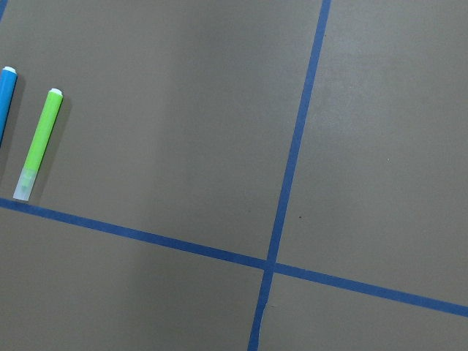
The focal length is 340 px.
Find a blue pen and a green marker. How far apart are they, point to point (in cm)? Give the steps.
Blue pen: at (9, 76), depth ≈ 39.8 cm
Green marker: at (54, 99), depth ≈ 39.0 cm
Offset in the image plane ≈ 6.5 cm
Depth offset = 39.8 - 39.0 = 0.8 cm
Total distance = √(offset in the image plane² + depth offset²) = √(6.5² + 0.8²) = 6.5 cm
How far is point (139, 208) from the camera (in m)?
0.376
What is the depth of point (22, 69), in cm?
41.2
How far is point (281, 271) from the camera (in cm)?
35.5
